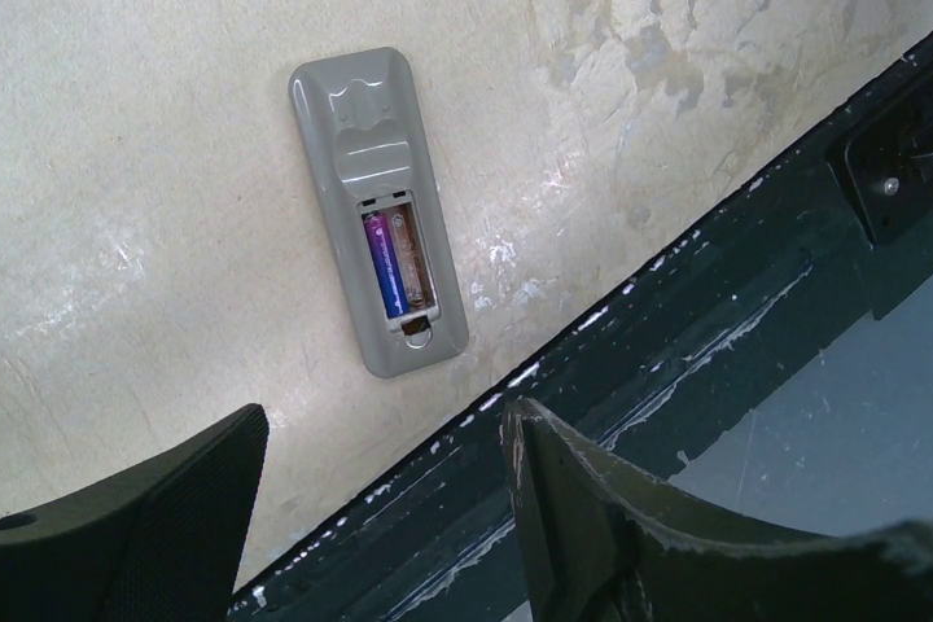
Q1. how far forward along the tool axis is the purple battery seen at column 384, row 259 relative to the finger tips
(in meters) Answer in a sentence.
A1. To be level with the purple battery seen at column 384, row 259, the gripper must still advance 0.090 metres.

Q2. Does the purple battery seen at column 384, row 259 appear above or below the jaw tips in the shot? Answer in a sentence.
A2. The purple battery seen at column 384, row 259 appears above the jaw tips in the shot.

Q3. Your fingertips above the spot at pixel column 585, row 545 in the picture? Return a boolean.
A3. True.

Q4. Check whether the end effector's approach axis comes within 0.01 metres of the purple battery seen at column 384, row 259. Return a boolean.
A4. false

